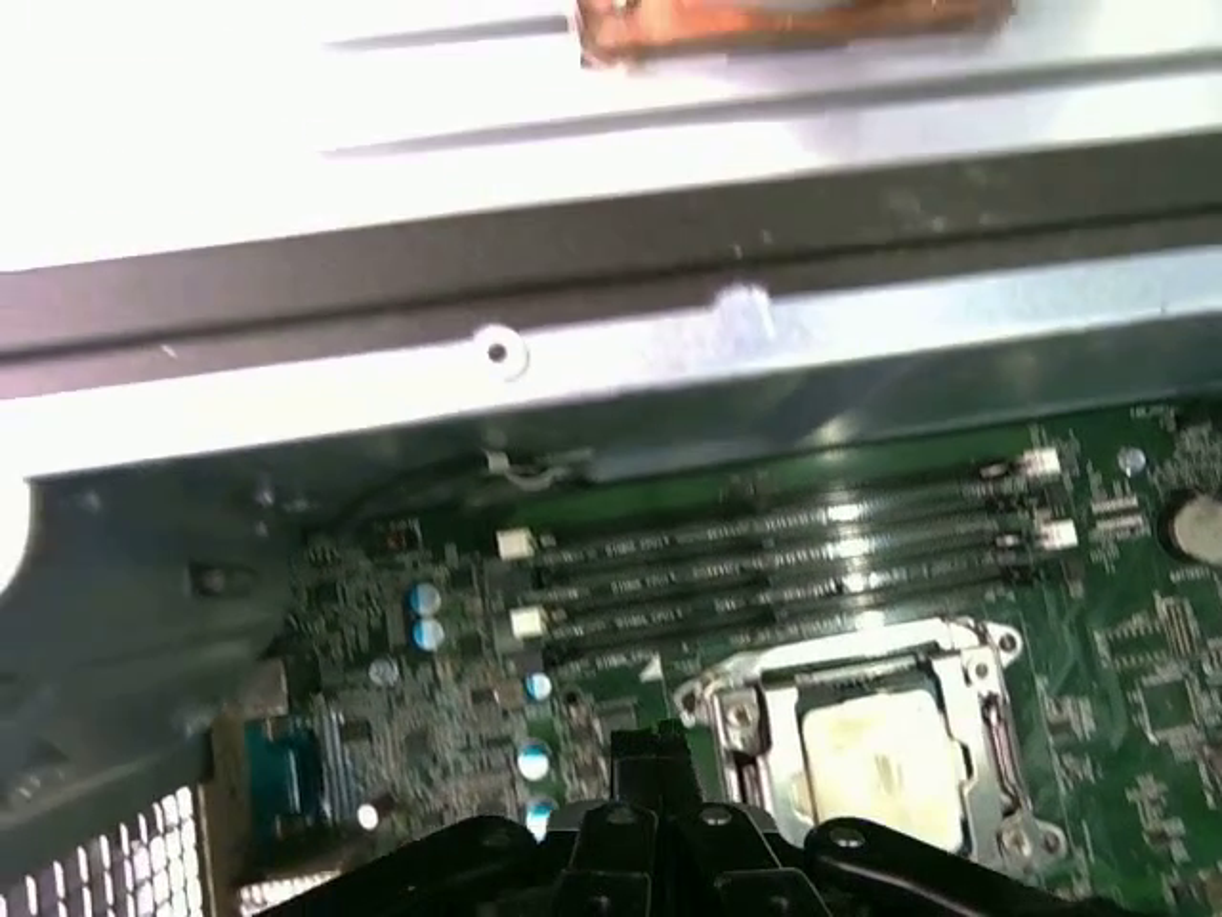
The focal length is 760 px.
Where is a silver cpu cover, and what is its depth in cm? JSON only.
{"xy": [881, 725], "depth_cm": 20.5}
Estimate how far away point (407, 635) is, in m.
0.207
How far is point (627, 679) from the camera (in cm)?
21.0
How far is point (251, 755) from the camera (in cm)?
18.9
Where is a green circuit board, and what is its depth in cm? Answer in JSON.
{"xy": [617, 591], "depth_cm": 21.1}
